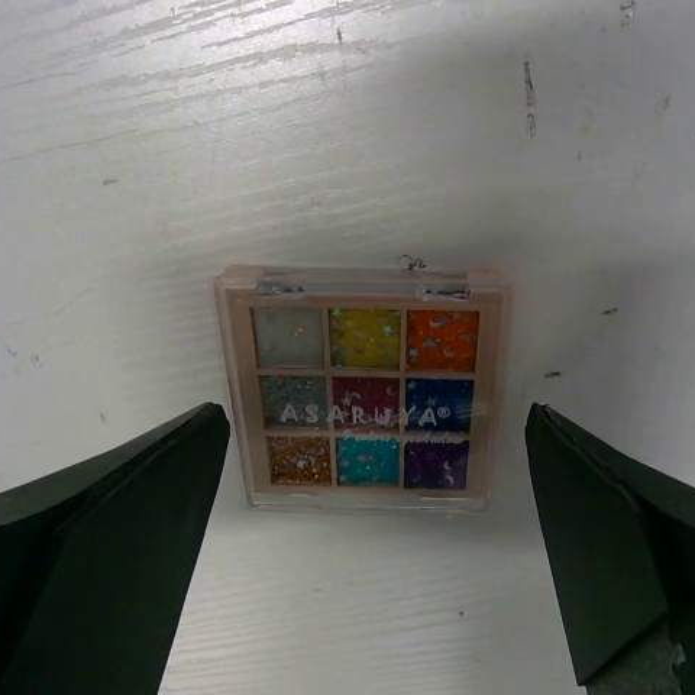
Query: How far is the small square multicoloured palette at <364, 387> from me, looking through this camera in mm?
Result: It's 148 millimetres away.
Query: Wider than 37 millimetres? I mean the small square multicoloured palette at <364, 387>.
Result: yes
